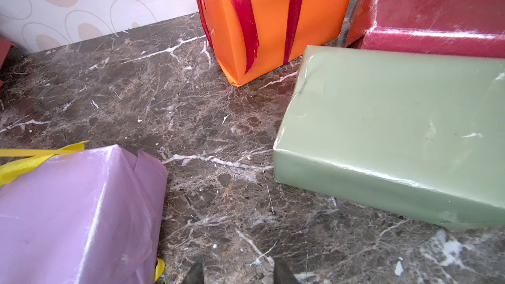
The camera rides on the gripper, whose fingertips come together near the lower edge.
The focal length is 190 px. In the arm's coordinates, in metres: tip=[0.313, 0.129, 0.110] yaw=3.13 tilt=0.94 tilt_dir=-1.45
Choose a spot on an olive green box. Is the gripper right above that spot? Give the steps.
Olive green box: pixel (390, 129)
Going straight down, the gripper lands at: (257, 268)
Gap right in the image ~ 0.117 m
Gap up in the image ~ 0.093 m
Image right, in the arm's axes = (cos(yaw), sin(yaw)) = (cos(3.13), sin(3.13)) = (-1.000, 0.012)
Image up, in the arm's axes = (-sin(yaw), cos(yaw)) = (-0.012, -1.000)
Move = gap right * image right + gap up * image up = 0.117 * (-1.000, 0.012) + 0.093 * (-0.012, -1.000) = (-0.118, -0.092) m
Goal = tip + move = (0.313, 0.129) + (-0.118, -0.092) = (0.195, 0.037) m
Length of the move = sqrt((-0.118)**2 + (-0.092)**2) = 0.150 m
Lined up (within 0.02 m)? 0.150 >= 0.02, so no
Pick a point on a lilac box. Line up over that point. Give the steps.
Lilac box: pixel (59, 229)
Going straight down, the gripper lands at: (257, 268)
Gap right in the image ~ -0.134 m
Gap up in the image ~ 0.022 m
Image right, in the arm's axes = (cos(yaw), sin(yaw)) = (cos(3.13), sin(3.13)) = (-1.000, 0.012)
Image up, in the arm's axes = (-sin(yaw), cos(yaw)) = (-0.012, -1.000)
Move = gap right * image right + gap up * image up = -0.134 * (-1.000, 0.012) + 0.022 * (-0.012, -1.000) = (0.134, -0.024) m
Goal = tip + move = (0.313, 0.129) + (0.134, -0.024) = (0.447, 0.105) m
Length of the move = sqrt(0.134**2 + (-0.024)**2) = 0.136 m
Lined up to begin with (within 0.02 m)? 0.136 >= 0.02, so no
